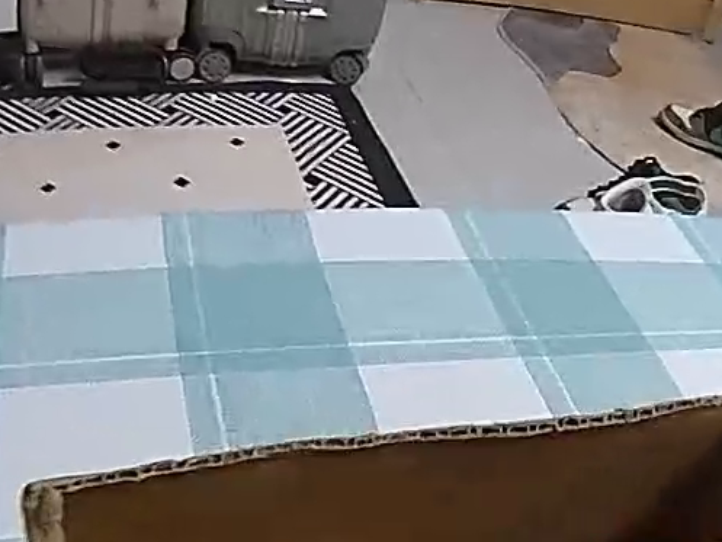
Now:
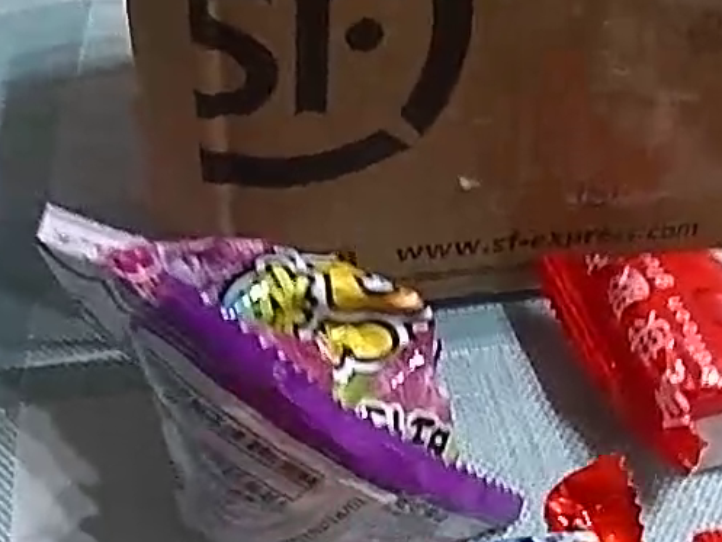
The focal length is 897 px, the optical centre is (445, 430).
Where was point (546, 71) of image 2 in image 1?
out of view
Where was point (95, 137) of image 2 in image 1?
out of view
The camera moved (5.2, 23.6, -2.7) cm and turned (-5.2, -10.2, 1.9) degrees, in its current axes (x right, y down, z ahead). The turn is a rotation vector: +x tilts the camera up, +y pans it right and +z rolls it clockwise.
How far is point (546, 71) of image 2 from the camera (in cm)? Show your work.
Same point in image 1: out of view, so can't triangulate
Estimated depth ≈ 19.7 cm
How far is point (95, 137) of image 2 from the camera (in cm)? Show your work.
Same point in image 1: out of view, so can't triangulate
Estimated depth ≈ 30.3 cm
